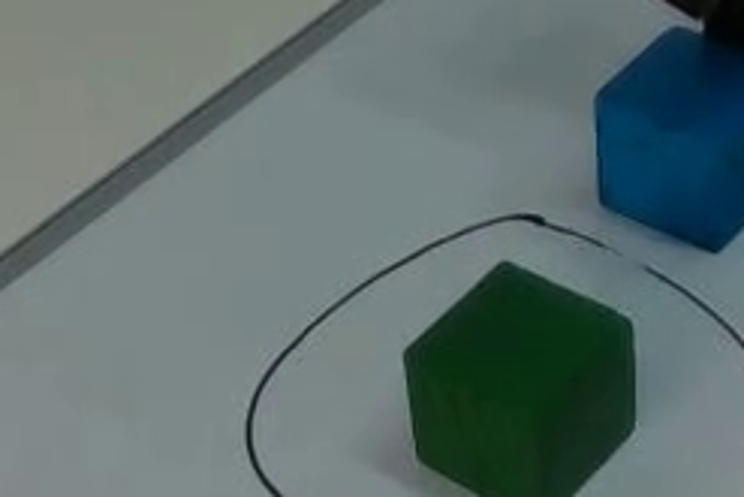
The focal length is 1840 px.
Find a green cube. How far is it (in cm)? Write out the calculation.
Pixel: (525, 384)
Edges: (463, 489), (575, 292)
Size in the image = sqrt((575 - 463)**2 + (489 - 292)**2) = 227 px
Real size ~ 6.7 cm
Distance from the camera = focal length * real size / size in the image = 1840 * 6.7 / 227 = 54.3 cm
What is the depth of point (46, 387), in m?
0.624
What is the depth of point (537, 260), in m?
0.637
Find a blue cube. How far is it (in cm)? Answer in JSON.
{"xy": [694, 134], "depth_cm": 60.1}
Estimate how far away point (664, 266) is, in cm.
62.7
